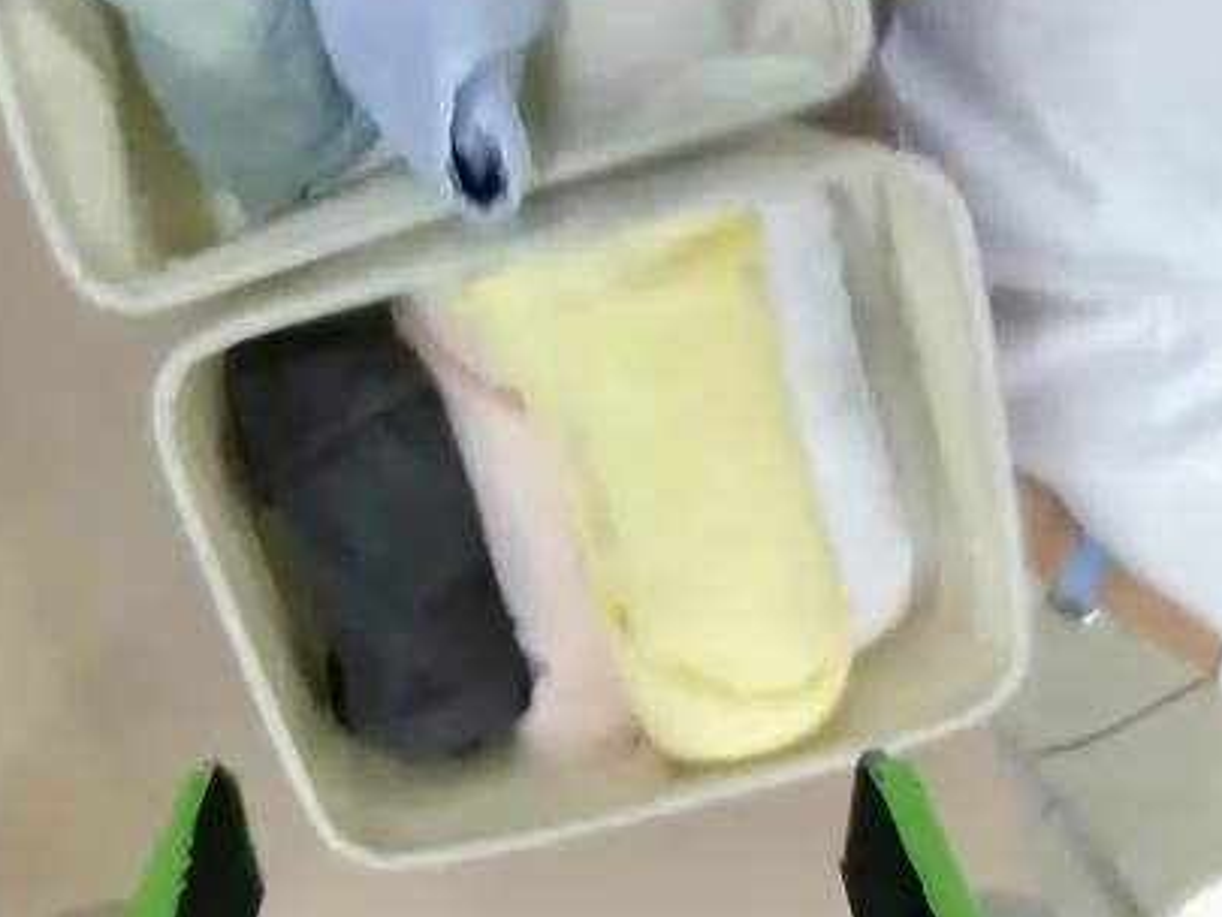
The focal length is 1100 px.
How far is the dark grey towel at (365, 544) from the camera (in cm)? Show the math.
Actual size: about 7.2 cm
Edges: (301, 566), (475, 508)
Size in pixels = sqrt((475 - 301)^2 + (566 - 508)^2) = 183 px
Depth = focal length * actual size / size in pixels = 1100 * 7.2 / 183 = 43.3 cm
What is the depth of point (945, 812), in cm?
57.2
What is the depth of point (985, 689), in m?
0.393
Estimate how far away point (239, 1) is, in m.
0.343
